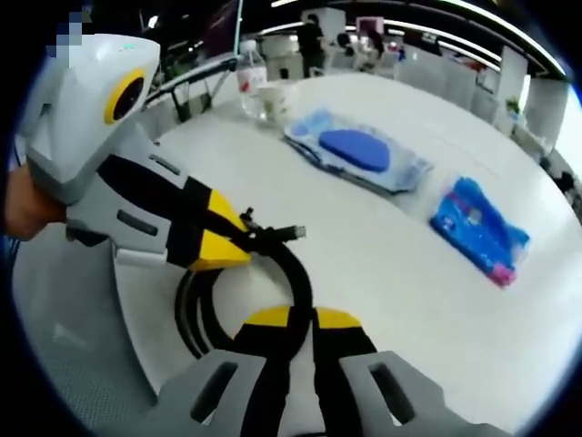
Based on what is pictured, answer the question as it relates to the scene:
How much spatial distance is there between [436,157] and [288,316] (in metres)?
0.322

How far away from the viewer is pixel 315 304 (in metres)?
0.136

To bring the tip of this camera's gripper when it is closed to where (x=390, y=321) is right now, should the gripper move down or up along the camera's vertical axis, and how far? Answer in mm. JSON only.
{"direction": "down", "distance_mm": 20}

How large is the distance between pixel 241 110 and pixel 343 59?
7.704ft

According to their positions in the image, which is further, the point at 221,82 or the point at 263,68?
the point at 221,82

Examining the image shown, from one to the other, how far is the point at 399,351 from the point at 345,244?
10.4 cm

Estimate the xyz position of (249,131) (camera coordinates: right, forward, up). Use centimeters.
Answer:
(-9.2, 32.2, 16.7)

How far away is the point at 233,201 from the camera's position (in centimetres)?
20.9

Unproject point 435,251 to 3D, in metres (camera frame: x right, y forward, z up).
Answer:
(0.131, 0.151, -0.029)

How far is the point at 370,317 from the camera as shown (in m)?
0.125

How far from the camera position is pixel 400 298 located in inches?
5.14

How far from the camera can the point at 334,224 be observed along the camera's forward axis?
0.591ft

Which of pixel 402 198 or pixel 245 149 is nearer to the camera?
pixel 402 198

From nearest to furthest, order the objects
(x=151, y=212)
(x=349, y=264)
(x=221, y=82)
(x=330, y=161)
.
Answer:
(x=151, y=212)
(x=349, y=264)
(x=330, y=161)
(x=221, y=82)

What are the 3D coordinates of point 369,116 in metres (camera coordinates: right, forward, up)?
(0.146, 0.342, 0.219)

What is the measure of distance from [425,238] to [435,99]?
76.1 centimetres

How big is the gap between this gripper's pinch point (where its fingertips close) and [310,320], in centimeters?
1.6

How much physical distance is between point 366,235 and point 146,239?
0.555 feet

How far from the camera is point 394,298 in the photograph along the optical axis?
0.131m

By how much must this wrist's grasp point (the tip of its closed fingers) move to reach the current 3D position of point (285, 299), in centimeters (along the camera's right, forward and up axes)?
(-2.2, 1.2, -0.4)

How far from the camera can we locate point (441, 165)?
0.769 feet

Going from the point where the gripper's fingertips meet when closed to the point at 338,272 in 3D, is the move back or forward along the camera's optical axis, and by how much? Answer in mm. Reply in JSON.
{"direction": "forward", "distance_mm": 23}

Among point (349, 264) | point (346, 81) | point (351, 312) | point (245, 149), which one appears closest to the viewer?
point (351, 312)

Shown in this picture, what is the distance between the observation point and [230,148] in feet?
0.941

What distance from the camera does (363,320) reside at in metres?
0.124

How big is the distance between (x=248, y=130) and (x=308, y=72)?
293.7cm
